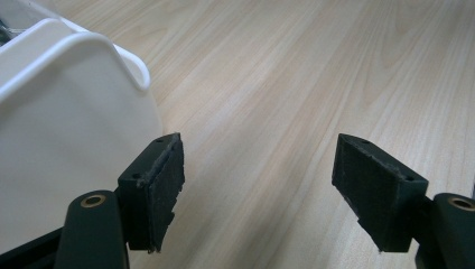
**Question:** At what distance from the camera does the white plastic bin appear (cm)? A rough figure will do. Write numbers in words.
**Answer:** Eight centimetres.

